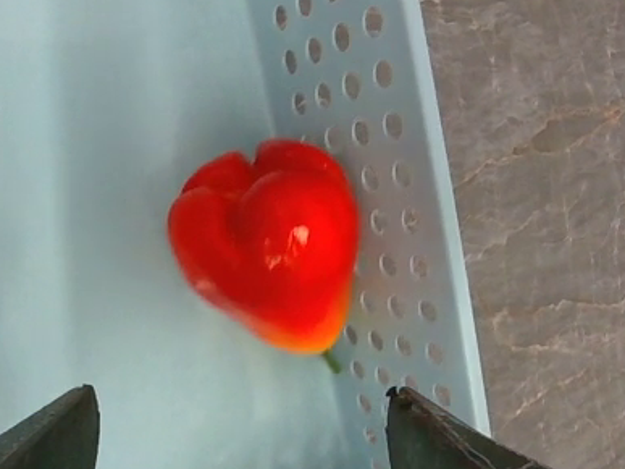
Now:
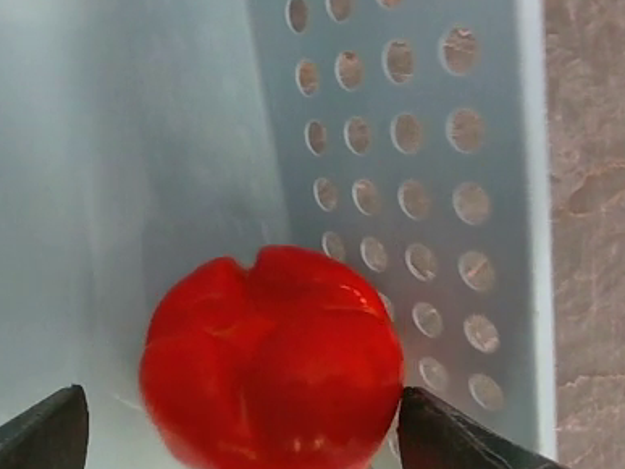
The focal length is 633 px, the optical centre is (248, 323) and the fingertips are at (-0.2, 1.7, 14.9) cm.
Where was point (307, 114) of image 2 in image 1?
[283, 45]
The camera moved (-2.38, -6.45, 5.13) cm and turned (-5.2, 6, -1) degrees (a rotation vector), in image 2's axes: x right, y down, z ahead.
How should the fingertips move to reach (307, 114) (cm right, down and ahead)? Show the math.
Match in image 1: (283, 45)
Lens distortion: small
With the camera's turn undone = (283, 45) rotated by (5.2, -6, 1) degrees = (222, -26)
Shift in y = -26 - 114 = -140 px
Pixels from centre = -26 - 323 = -349 px
Depth = (focal length × move down - pixels from centre × move ahead) / shift = (633 × (-6.45) - (-349) × 5.13) / (-140) = (-4082.85 - (-1790.37)) / (-140) = -2292.48 / (-140) = 16.4 cm
Right of the camera = (x - centre x) × depth / focal length = (307 - 248) × 16.4 / 633 = 1.5 cm
Down from the camera = (y - centre y) × depth / focal length = (114 - 323) × 16.4 / 633 = -5.4 cm
From the fingertips = (right, down, depth) - fingertips = (1.5, -5.4, 16.4) - (-0.2, 1.7, 14.9) = (1.7, -7.1, 1.5) cm
Would closing now pinch that exact spot? no
